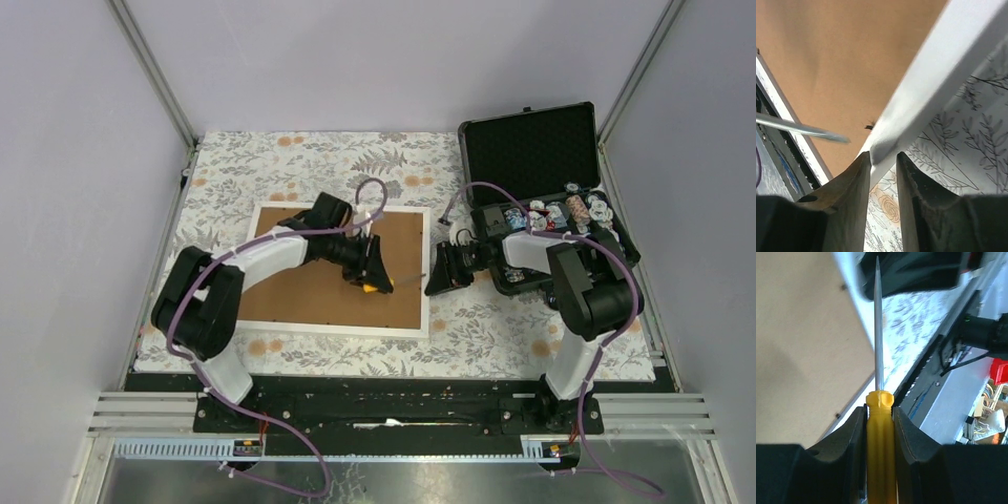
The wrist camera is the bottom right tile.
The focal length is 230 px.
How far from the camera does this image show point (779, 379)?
161 millimetres

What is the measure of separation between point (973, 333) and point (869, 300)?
320 mm

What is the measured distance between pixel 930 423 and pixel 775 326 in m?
0.436

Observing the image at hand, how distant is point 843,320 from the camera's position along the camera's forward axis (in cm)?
19.3

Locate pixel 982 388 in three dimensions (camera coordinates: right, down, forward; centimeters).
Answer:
(41.7, 4.3, 92.9)

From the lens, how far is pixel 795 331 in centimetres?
16.0

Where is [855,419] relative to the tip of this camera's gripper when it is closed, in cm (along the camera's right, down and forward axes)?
(-1.3, 0.1, -3.6)

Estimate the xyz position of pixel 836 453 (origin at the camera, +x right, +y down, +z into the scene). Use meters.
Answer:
(-0.014, 0.023, 0.069)

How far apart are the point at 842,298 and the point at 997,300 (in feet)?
2.136

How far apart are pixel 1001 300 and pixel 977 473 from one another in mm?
841

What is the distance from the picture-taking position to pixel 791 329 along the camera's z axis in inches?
6.19

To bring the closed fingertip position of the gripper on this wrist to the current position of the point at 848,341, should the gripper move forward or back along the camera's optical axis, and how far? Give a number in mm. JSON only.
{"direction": "forward", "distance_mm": 55}

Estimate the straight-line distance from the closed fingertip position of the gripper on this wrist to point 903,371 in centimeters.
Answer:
20.6

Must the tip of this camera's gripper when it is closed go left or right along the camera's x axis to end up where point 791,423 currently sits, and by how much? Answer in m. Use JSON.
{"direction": "left", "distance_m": 0.072}

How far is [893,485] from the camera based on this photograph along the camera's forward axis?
103 mm

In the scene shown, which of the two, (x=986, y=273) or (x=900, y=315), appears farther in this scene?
(x=986, y=273)

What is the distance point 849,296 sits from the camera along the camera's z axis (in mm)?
190

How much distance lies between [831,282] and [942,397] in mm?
421

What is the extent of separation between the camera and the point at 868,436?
11.4cm

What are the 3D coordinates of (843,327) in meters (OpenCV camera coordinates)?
(-0.033, -0.043, 0.195)

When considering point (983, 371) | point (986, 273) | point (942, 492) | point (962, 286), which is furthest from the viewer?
point (983, 371)

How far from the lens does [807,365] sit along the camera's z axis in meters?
0.177

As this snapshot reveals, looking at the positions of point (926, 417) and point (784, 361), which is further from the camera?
point (926, 417)

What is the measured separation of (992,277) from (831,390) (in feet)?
1.856

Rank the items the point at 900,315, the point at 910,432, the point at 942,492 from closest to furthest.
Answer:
the point at 942,492, the point at 910,432, the point at 900,315

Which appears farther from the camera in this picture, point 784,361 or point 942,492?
point 784,361

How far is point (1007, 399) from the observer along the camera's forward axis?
12.795ft
